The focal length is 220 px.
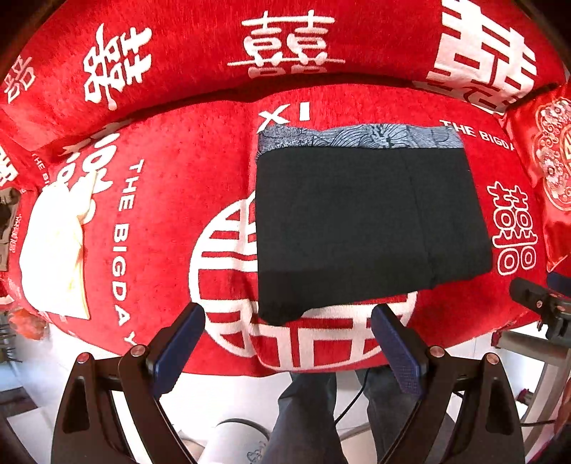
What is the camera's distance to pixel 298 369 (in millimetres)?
284

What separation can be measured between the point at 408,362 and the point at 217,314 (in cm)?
25.1

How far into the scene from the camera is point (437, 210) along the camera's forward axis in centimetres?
19.0

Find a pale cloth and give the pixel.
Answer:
(57,250)

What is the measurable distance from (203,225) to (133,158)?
8.95 inches

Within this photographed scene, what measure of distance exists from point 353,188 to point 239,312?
205 millimetres

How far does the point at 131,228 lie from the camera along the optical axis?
0.285 m

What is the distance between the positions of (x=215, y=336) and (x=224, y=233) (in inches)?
5.64

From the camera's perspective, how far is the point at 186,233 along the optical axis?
0.931 feet

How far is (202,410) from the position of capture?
2.199 feet

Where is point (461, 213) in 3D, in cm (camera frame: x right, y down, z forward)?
(19.2, -3.2, 18.5)

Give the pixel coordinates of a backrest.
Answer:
(285, 46)

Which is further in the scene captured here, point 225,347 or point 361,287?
point 225,347

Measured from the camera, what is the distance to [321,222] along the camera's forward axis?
19.9 cm

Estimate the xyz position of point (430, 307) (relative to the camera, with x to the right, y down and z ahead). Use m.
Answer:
(0.192, 0.087, 0.241)

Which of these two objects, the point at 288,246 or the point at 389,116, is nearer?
the point at 288,246

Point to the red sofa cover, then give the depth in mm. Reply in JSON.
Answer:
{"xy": [171, 199], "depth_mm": 293}

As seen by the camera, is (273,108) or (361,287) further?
(273,108)

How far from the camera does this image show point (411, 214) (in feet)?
0.632

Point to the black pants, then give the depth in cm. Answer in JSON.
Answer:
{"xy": [364, 228], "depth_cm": 19.5}

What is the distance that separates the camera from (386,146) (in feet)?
0.696
